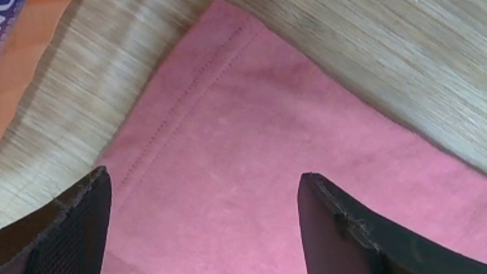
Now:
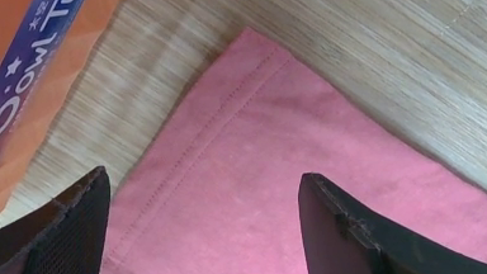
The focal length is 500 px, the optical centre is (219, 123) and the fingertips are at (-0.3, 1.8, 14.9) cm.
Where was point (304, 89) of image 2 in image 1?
[278, 60]
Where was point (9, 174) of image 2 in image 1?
out of view
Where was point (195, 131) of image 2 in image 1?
[169, 105]
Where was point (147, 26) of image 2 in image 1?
out of view
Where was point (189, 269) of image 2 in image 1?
[167, 248]
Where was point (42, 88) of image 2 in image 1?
[4, 58]
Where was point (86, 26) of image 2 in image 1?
out of view
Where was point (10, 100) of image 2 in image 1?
out of view
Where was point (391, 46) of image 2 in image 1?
[365, 14]
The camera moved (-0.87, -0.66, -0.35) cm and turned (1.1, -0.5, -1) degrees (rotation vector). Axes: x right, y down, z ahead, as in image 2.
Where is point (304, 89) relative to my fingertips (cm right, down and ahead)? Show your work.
In image 1: (278, 60)
Lens distortion: small
Corrected for the turn = (278, 60) rotated by (-1.1, 0.5, 1) degrees = (283, 71)
Parallax in x = 283 − 304 = -21 px
Pixels from centre = 283 − 219 = 64 px
Depth = (focal length × move right − pixels from centre × move ahead) ÷ parallax = (500 × (-0.87) − 64 × (-0.35)) ÷ (-21) = (-435 − (-22.4)) ÷ (-21) = -412.6 ÷ (-21) = 19.6 cm
Right of the camera = (x − centre x) × depth ÷ focal length = (304 − 219) × 19.6 ÷ 500 = 3.3 cm
Down from the camera = (y − centre y) × depth ÷ focal length = (89 − 123) × 19.6 ÷ 500 = -1.3 cm
Offset = (right, down, depth) − fingertips = (3.3, -1.3, 19.6) − (-0.3, 1.8, 14.9) = (3.6, -3.1, 4.7) cm
If I closed now, would that point be between the fingertips? no
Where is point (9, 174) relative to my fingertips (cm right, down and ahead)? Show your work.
In image 1: out of view, so can't triangulate
Depth ≈ 17.4 cm
Right of the camera = (x − centre x) × depth ÷ focal length = (9 − 219) × 17.4 ÷ 500 = -7.3 cm
Down from the camera = (y − centre y) × depth ÷ focal length = (174 − 123) × 17.4 ÷ 500 = 1.8 cm
Offset = (right, down, depth) − fingertips = (-7.3, 1.8, 17.4) − (-0.3, 1.8, 14.9) = (-7.0, 0.0, 2.5) cm
If I closed now, would that point be between the fingertips? no
